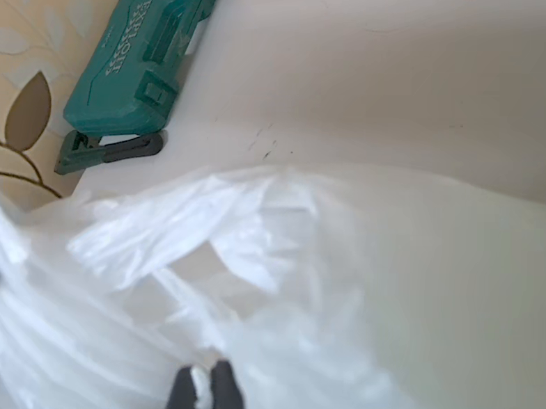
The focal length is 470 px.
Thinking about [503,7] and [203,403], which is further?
[503,7]

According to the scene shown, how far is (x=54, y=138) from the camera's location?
26.01 inches

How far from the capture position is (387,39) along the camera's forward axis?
1.336 ft

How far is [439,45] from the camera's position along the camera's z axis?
1.233 ft

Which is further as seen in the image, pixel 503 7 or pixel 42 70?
pixel 42 70

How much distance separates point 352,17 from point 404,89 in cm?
10.5

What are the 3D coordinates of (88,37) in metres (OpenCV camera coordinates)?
(-0.288, -0.244, 0.668)

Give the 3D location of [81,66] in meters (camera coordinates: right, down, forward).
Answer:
(-0.296, -0.200, 0.668)

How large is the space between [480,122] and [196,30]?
15.21 inches

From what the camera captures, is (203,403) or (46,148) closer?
(203,403)

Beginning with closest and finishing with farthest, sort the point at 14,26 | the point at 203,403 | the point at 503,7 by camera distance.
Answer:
the point at 203,403, the point at 503,7, the point at 14,26

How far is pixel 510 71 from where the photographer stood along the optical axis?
1.103 ft

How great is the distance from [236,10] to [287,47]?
0.124 meters

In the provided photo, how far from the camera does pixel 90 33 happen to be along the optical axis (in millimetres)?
669

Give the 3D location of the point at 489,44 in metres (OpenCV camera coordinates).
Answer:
(0.152, -0.110, 0.353)

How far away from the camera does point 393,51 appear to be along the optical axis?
1.302ft

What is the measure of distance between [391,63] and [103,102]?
35.4cm

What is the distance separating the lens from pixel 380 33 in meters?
0.414

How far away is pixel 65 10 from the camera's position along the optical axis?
24.90 inches

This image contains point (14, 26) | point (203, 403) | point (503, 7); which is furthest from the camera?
point (14, 26)

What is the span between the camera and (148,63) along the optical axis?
1.775ft

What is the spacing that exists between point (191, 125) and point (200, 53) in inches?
4.27

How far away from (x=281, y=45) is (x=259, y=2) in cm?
9.1
